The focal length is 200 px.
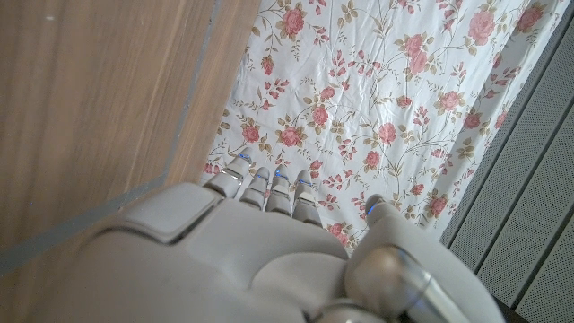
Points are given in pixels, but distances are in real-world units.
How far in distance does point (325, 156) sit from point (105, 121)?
0.546 m

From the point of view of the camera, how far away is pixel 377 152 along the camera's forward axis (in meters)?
0.660

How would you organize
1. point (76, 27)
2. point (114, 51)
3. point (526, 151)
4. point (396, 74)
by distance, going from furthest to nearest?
point (526, 151) → point (396, 74) → point (114, 51) → point (76, 27)

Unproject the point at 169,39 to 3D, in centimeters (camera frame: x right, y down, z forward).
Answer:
(-12.6, -12.5, 20.7)

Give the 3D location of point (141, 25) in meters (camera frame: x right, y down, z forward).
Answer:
(-0.124, -0.110, 0.165)

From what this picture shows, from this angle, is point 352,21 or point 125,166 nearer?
point 125,166

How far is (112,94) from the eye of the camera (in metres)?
0.162

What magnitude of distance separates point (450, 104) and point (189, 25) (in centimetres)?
75.6

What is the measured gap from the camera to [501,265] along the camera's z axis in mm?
1103

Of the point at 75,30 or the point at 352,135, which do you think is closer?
the point at 75,30

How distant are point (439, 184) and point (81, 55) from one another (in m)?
0.899

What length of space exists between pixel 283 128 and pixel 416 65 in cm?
44.4

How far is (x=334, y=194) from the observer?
67.7cm

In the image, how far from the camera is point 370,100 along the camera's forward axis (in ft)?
2.035

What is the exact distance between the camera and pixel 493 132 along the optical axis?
0.676 m

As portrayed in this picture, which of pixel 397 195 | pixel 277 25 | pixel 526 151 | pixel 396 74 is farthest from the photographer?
pixel 526 151

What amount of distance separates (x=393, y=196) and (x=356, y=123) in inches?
11.02

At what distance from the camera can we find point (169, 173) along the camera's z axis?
0.342m

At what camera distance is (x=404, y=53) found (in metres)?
0.599

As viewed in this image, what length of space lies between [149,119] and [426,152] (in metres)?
0.764

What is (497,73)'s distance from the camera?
0.653 metres

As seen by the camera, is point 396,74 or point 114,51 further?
point 396,74

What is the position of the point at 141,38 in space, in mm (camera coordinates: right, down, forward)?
(-127, -103, 170)
